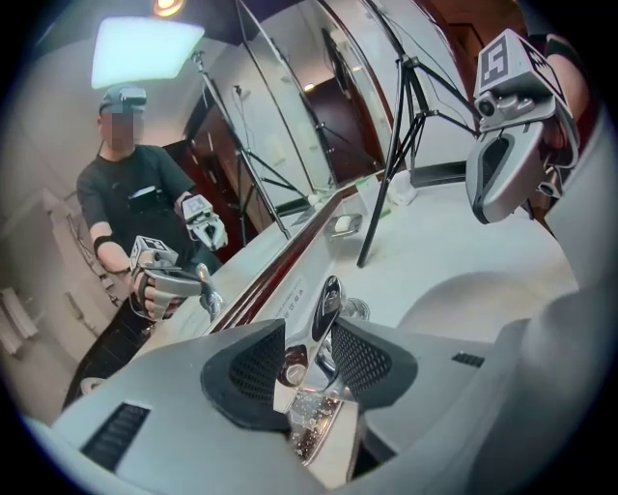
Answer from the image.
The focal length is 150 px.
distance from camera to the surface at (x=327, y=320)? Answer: That's 100 mm.
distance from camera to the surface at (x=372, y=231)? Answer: That's 291 mm.
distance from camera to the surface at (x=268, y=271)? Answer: That's 215 mm.
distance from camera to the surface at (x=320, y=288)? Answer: That's 316 mm.
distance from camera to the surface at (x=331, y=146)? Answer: That's 640 mm.
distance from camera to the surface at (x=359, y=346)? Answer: That's 76 mm.
